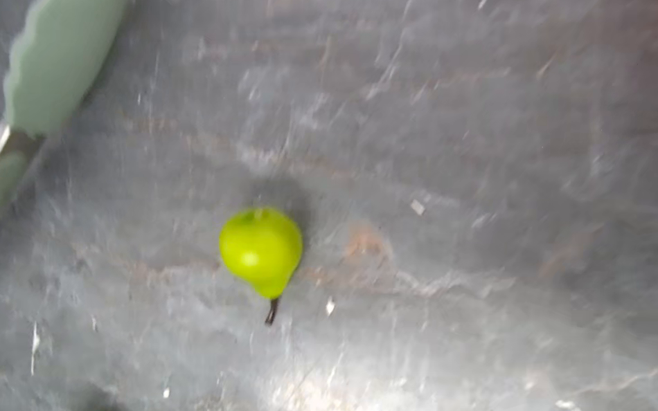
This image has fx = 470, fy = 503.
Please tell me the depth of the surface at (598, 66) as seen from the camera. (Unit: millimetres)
Somewhere near 152 mm.

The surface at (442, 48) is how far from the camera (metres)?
Roughly 0.175 m from the viewpoint.

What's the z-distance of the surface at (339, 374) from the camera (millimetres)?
Roughly 189 mm.

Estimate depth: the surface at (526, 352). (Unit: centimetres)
That's 15.8 cm.

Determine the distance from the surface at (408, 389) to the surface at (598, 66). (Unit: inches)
Around 5.1 in, point to point.

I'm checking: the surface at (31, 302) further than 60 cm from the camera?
No

